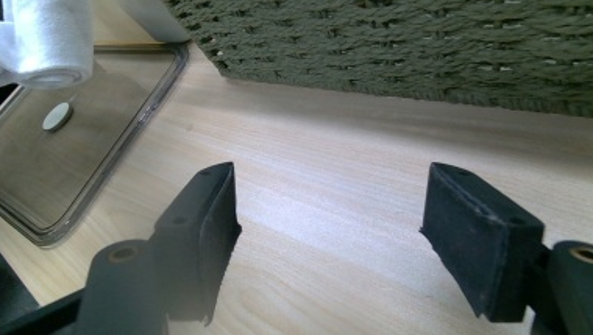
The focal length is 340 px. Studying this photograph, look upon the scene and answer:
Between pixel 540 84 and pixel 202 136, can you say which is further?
pixel 202 136

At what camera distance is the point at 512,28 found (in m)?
0.118

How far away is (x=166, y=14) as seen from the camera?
0.945 ft

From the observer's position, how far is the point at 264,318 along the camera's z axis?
15.4 centimetres

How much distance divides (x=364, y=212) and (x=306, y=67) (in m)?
0.093

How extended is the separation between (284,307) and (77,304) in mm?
102

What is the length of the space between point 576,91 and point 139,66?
1.131 feet

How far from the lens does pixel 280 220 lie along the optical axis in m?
0.176

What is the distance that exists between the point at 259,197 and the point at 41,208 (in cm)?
21.3

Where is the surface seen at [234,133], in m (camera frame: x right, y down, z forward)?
(-0.041, -0.023, 0.226)

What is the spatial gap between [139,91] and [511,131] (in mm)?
295

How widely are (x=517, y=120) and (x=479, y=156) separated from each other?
23 mm

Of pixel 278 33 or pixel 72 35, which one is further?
pixel 72 35

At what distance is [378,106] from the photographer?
0.604 feet

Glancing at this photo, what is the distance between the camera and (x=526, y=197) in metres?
0.131

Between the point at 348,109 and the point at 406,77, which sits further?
the point at 348,109

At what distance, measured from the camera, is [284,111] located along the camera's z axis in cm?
21.5

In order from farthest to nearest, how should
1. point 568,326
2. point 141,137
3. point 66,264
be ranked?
point 141,137, point 66,264, point 568,326

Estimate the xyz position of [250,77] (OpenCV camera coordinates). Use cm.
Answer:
(-3.3, -6.5, 24.2)

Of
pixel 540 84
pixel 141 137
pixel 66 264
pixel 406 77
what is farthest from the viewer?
pixel 141 137

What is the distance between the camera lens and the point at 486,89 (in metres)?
0.148

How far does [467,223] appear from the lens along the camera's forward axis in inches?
3.05

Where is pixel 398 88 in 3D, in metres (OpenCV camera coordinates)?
(0.053, -0.041, 0.174)
